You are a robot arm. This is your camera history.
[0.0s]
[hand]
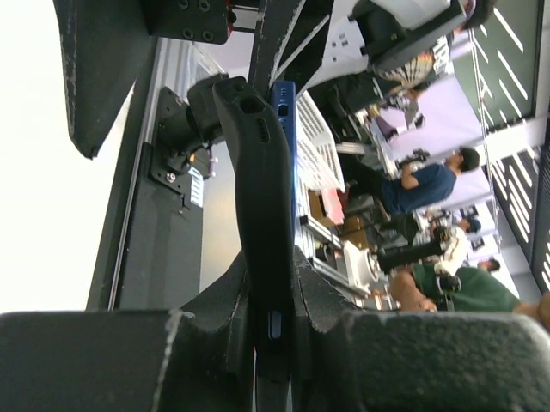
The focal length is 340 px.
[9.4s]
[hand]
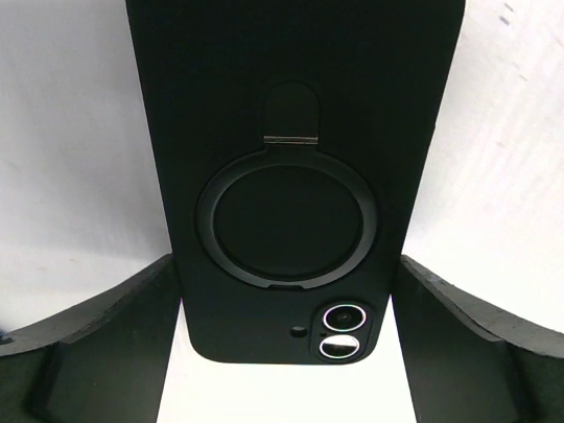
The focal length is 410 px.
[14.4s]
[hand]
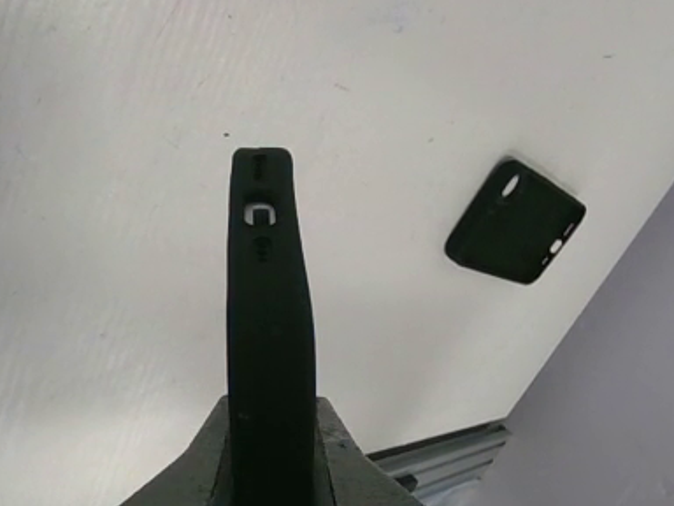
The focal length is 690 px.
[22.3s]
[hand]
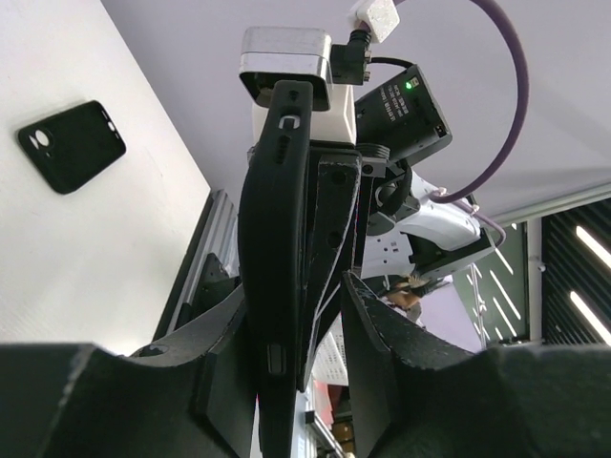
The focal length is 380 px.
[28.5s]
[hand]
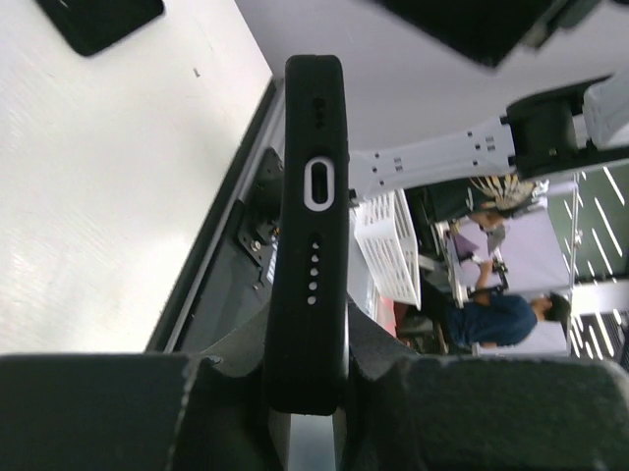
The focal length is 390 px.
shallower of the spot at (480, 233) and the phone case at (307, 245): phone case at (307, 245)
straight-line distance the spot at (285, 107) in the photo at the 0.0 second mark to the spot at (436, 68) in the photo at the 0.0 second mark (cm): 213.8
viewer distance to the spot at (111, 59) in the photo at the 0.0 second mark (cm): 12.6
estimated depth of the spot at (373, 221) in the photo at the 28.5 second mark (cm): 89.0
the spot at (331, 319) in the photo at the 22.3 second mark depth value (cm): 23.9
